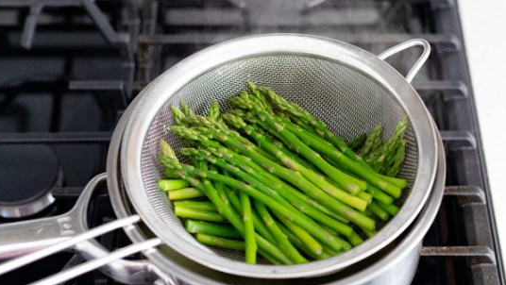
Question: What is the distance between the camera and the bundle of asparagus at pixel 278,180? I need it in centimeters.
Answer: 68.8

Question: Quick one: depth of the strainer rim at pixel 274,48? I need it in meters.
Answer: 0.708

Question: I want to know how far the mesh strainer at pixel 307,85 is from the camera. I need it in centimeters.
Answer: 73.1

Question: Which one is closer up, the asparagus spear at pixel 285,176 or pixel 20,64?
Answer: asparagus spear at pixel 285,176

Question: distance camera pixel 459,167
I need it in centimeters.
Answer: 74.4

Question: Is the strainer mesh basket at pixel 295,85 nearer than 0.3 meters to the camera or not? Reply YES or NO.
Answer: NO

